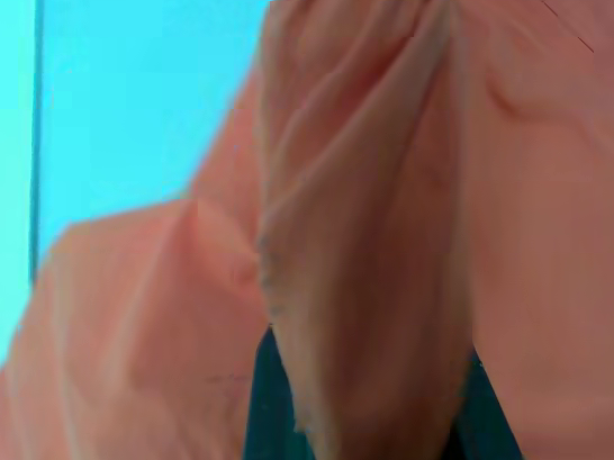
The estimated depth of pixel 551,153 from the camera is 16.0 cm.
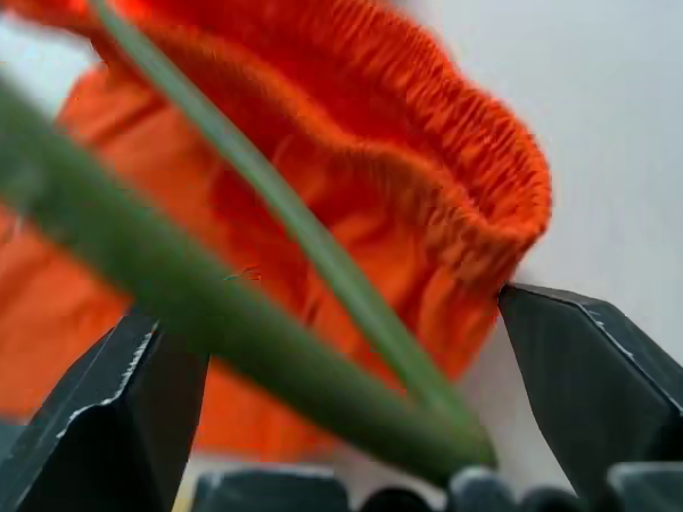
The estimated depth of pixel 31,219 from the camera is 7.7 cm.
